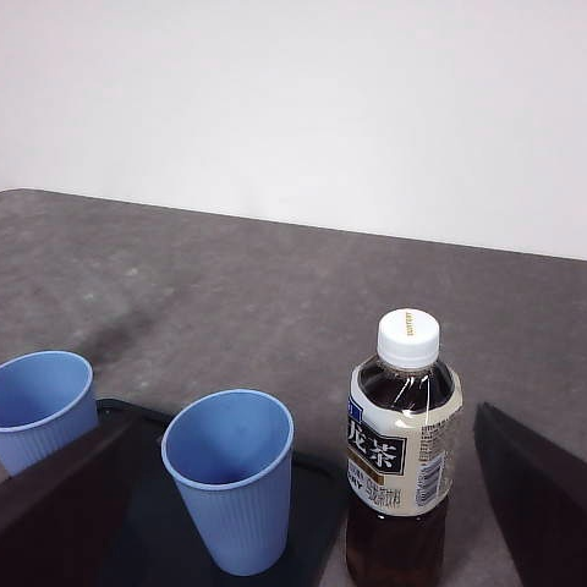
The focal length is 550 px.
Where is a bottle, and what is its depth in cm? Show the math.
Location: (405, 394)
Endpoints: (347, 447), (454, 448)
Apparent size = sqrt((454 - 347)^2 + (448 - 447)^2) = 107 px
Real size: about 5.7 cm
Distance = focal length * real size / apparent size = 550 * 5.7 / 107 = 29.3 cm
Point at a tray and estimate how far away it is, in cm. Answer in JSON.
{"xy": [158, 549], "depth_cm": 40.0}
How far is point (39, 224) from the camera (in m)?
0.88
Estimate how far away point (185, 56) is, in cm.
75.4
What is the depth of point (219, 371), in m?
0.56
